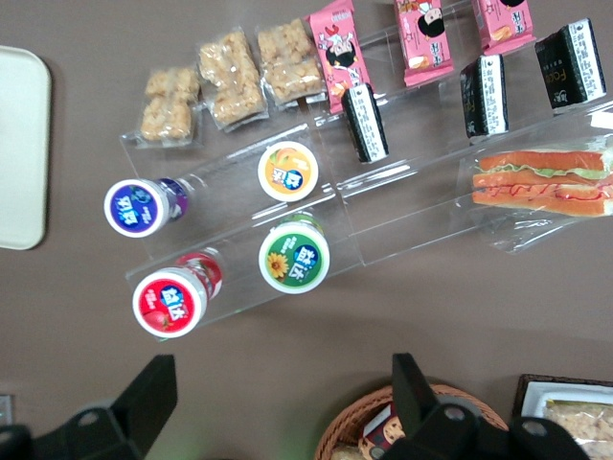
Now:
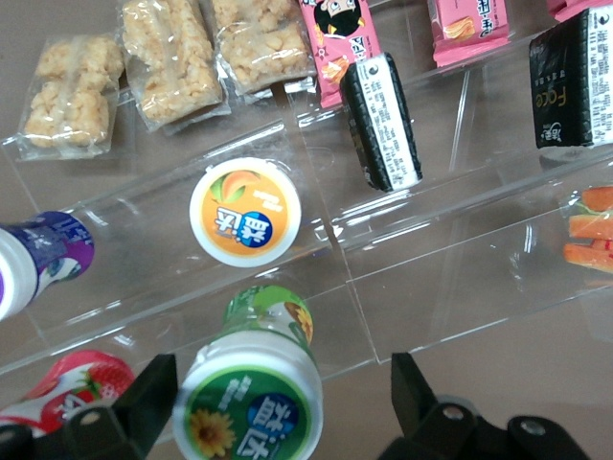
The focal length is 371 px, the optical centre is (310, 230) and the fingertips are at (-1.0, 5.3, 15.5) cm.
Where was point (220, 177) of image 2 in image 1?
[275, 151]
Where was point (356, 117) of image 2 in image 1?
[350, 119]
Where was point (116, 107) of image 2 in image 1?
[195, 114]
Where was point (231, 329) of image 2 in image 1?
[284, 222]
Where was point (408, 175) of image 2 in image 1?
[380, 152]
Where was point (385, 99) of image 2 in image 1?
[366, 108]
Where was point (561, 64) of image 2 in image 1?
[471, 87]
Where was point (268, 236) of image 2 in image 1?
[300, 183]
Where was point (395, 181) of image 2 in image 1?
[372, 155]
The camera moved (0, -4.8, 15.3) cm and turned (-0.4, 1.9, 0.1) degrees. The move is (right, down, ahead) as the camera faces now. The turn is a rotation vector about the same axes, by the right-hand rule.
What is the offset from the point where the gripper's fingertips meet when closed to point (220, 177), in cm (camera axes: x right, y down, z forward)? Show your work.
Same point in image 1: (275, 151)
Lens distortion: small
Corrected for the turn = (275, 151) rotated by (0.4, -1.9, -0.1) degrees = (262, 148)
Shift in x = 262 - 220 = 42 px
Pixels from centre = 262 - 310 = -48 px
Depth = (focal length · move right - pixels from centre · move ahead) / shift = (371 · 0 - (-48) · 15.3) / 42 = (0 - (-734.4)) / 42 = 734.4 / 42 = 17.5 cm
Right of the camera = (x - centre x) · depth / focal length = (220 - 310) · 17.5 / 371 = -4.2 cm
Down from the camera = (y - centre y) · depth / focal length = (177 - 230) · 17.5 / 371 = -2.5 cm
From the fingertips = (right, down, depth) - fingertips = (-4.2, -2.5, 17.5) - (-1.0, 5.3, 15.5) = (-3.2, -7.8, 2.0) cm
Would the fingertips close on that exact spot? no
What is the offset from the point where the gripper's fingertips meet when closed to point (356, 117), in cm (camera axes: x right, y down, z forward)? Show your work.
Same point in image 1: (350, 119)
Lens distortion: small
Corrected for the turn = (350, 119) rotated by (0.4, -1.9, -0.1) degrees = (337, 116)
Shift in x = 337 - 356 = -19 px
Pixels from centre = 337 - 310 = 27 px
Depth = (focal length · move right - pixels from centre · move ahead) / shift = (371 · 0 - 27 · 15.3) / (-19) = (0 - 413.1) / (-19) = -413.1 / (-19) = 21.7 cm
Right of the camera = (x - centre x) · depth / focal length = (356 - 310) · 21.7 / 371 = 2.7 cm
Down from the camera = (y - centre y) · depth / focal length = (117 - 230) · 21.7 / 371 = -6.6 cm
From the fingertips = (right, down, depth) - fingertips = (2.7, -6.6, 21.7) - (-1.0, 5.3, 15.5) = (3.7, -11.9, 6.2) cm
Would the fingertips close on that exact spot? no
